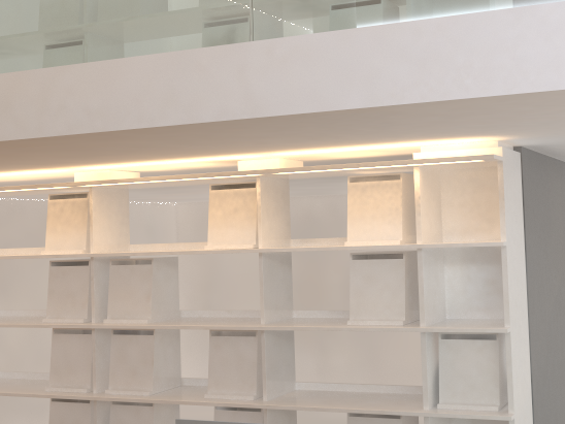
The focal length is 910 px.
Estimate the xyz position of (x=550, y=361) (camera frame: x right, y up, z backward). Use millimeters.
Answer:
(1237, -691, -4193)

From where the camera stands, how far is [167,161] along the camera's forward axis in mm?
4045

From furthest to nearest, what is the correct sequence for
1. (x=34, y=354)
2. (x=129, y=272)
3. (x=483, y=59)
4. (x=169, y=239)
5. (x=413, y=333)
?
(x=169, y=239), (x=413, y=333), (x=34, y=354), (x=129, y=272), (x=483, y=59)

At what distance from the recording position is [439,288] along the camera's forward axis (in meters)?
3.84

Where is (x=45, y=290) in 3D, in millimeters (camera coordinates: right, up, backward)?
(-1859, -614, -7341)

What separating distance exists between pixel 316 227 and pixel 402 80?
5985 mm

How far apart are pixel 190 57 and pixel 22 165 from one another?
5.19ft

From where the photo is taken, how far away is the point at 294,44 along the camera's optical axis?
8.43ft

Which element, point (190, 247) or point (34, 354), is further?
point (34, 354)

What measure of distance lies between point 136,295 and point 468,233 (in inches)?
61.9

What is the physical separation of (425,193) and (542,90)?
4.83ft

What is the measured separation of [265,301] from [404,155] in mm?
905

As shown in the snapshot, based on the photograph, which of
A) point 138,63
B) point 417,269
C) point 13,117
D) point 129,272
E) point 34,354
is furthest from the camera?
point 34,354

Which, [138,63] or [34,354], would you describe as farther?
[34,354]

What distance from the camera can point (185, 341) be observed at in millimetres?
9005

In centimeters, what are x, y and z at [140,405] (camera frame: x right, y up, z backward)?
(-66, -90, -434)

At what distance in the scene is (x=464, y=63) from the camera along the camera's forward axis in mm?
2352

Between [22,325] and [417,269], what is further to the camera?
[22,325]

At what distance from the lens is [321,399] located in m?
3.96

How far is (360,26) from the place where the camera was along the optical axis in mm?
2599

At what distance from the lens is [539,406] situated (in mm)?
3924

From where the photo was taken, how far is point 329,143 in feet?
11.4

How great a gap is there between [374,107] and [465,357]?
1.53 m
